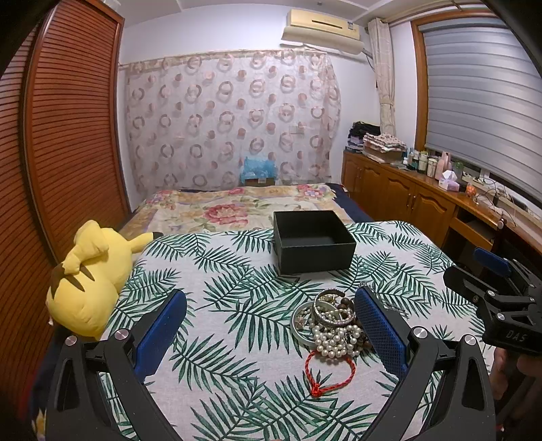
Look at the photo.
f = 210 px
<question>Let me know the depth of the spot at (147, 278). Roughly is fine.</question>
<answer>Somewhere near 0.32m.</answer>
<question>Estimate the distance between the camera and the spot at (360, 77). Roughly is fine.</question>
<answer>Depth: 1.77m.</answer>
<question>Distance of the spot at (349, 316) from the lens? Roughly is fine.</question>
<answer>Roughly 0.24m.</answer>
<question>what depth is the spot at (246, 289) at
Roughly is fine.</question>
<answer>The depth is 0.32m.</answer>
<question>Please give distance of the spot at (360, 77) from the spot at (285, 139). Roughly is fine.</question>
<answer>Approximately 1.25m.</answer>
